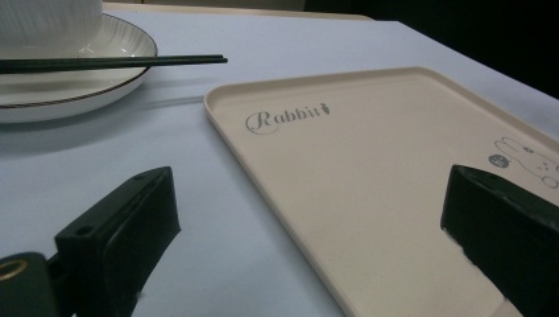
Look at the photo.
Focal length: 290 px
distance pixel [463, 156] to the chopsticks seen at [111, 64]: 334 mm
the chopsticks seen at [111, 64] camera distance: 213 mm
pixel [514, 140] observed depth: 348 mm
